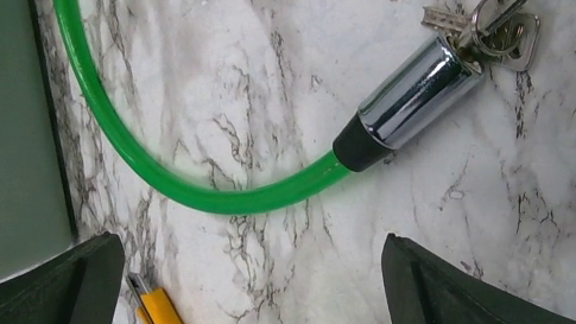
Q1. Along the gripper's pointing direction, would the metal cylinder at pixel (434, 77) lie beyond a 7 cm advance? Write 1 for yes and 0 for no.
A1. 0

Q2. On which side, left or right, of the fingers is the metal cylinder at pixel (434, 77)?
A2. Right

